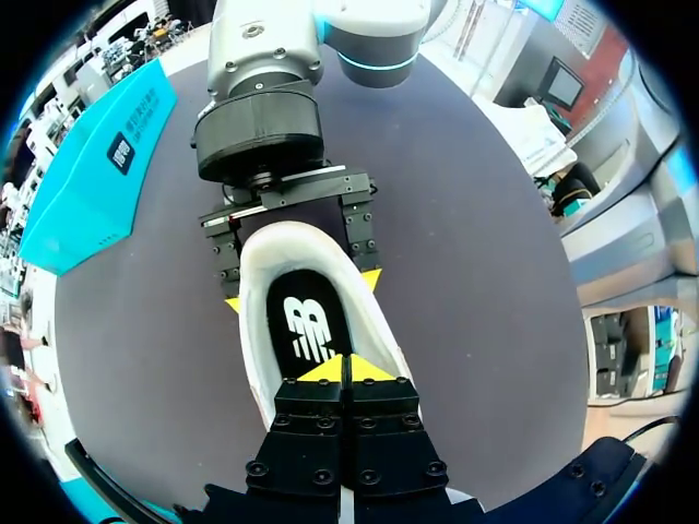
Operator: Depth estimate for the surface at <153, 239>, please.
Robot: About 0.214 metres.
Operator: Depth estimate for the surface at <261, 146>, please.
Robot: About 0.079 metres.
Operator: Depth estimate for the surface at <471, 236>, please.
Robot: About 0.244 metres.
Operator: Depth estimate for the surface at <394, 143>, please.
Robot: About 0.279 metres.
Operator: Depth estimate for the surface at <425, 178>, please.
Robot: About 0.264 metres.
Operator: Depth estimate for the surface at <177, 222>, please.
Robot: About 0.223 metres.
